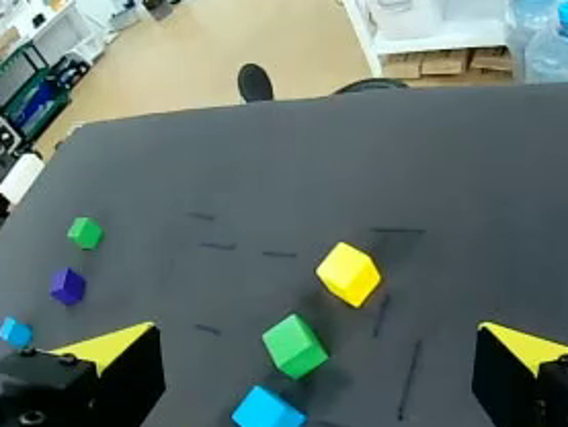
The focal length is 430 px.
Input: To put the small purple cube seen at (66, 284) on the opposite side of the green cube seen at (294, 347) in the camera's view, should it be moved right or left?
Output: right
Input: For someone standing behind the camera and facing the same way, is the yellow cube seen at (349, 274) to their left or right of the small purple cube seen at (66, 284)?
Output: right
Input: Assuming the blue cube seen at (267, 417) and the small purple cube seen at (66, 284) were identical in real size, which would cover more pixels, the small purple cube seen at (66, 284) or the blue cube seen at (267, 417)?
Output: the blue cube
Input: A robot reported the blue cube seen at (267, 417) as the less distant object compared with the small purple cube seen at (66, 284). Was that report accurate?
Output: yes
